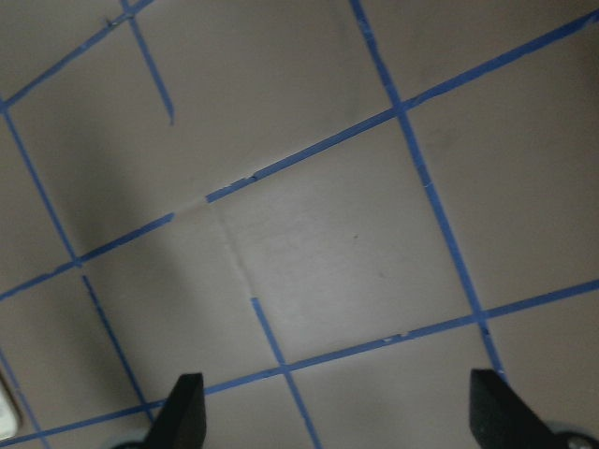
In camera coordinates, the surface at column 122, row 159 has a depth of 56 centimetres.
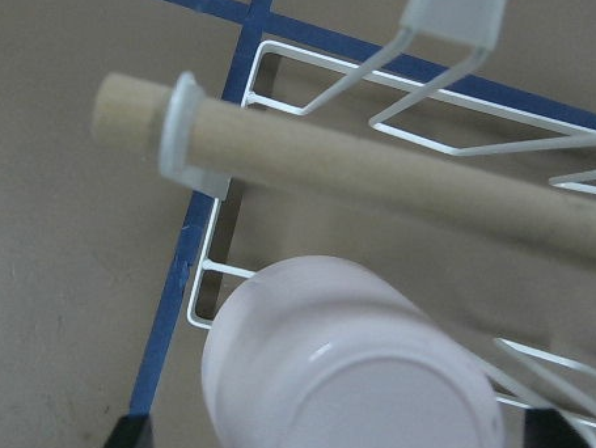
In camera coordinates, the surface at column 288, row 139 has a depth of 11 centimetres.
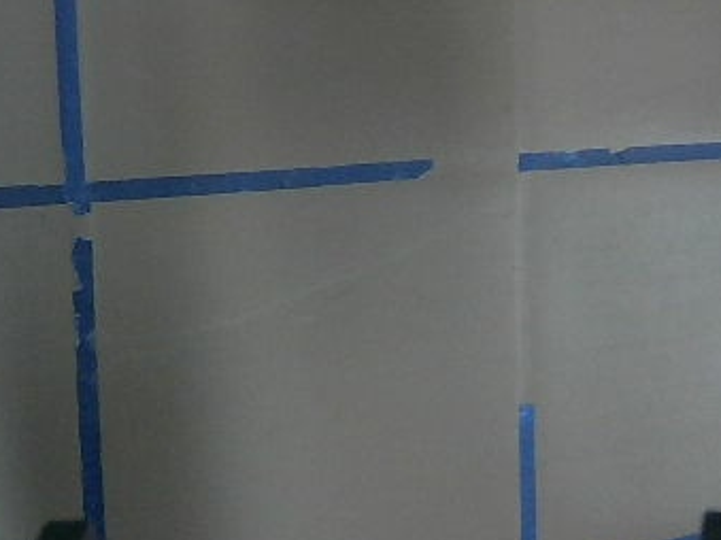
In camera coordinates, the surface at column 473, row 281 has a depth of 55 centimetres.
